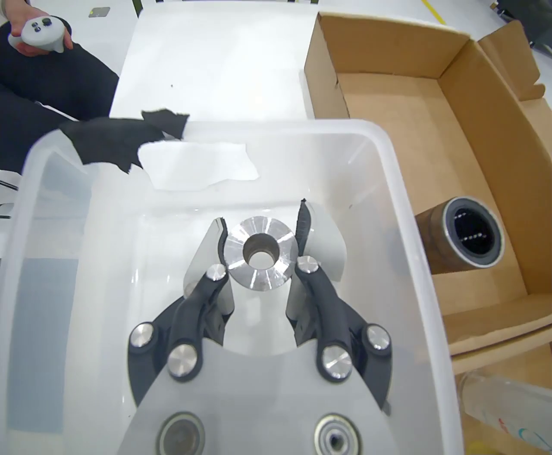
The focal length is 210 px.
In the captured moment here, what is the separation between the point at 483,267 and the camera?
12.4 cm

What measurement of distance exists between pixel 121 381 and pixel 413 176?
332 mm

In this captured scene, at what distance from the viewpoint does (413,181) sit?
22.2 centimetres

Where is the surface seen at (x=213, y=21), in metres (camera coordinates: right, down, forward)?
(-0.084, -0.302, 0.298)

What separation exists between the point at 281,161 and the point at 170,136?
0.07 metres

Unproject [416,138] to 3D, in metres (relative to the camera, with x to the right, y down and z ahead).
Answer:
(0.181, -0.099, 0.242)

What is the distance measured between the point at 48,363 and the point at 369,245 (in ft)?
0.79

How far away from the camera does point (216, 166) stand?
14.8 cm

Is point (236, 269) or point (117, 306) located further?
point (117, 306)

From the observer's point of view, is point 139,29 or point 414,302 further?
point 139,29

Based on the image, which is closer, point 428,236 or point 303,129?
point 303,129

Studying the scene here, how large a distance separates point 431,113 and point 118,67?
145.3 centimetres

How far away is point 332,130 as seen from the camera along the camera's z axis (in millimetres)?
119

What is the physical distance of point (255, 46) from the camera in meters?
0.28

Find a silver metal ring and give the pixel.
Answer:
(278,241)

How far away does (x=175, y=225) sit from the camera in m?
0.19

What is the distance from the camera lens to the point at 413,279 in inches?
3.62

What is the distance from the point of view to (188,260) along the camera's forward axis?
18.1cm
